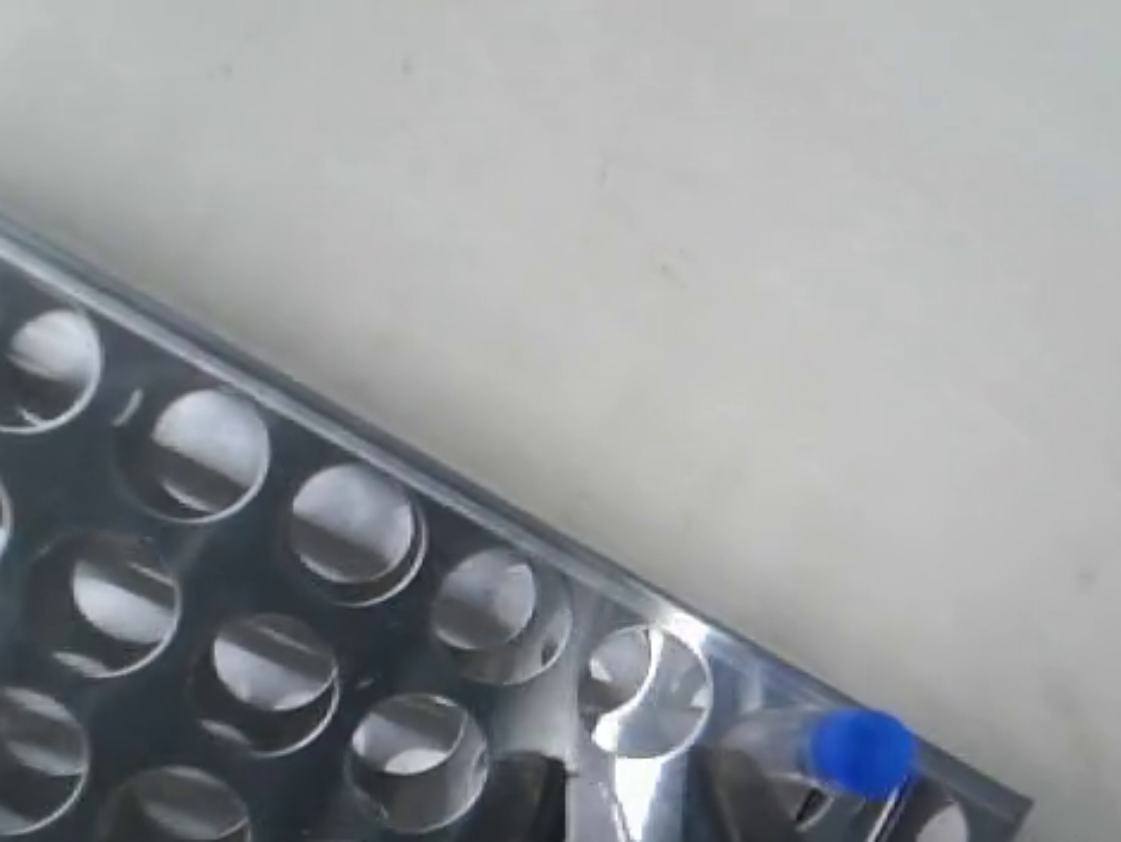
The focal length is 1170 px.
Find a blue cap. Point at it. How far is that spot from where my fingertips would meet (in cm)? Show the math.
Where the fingertips would meet: pixel (628, 835), depth ≈ 12.0 cm
Blue cap: pixel (862, 752), depth ≈ 15.7 cm
Forward = object depth − fingertip depth = 15.7 − 12.0 = 3.7 cm
Right of the fingertips ≈ 3.1 cm
Down from the fingertips ≈ -0.1 cm
Straight-line distance = √(forward² + right² + down²) = √(3.7² + 3.1² + (-0.1)²) = 4.8 cm
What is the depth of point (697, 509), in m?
0.27
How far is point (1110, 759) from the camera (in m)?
0.29
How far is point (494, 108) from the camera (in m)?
0.25
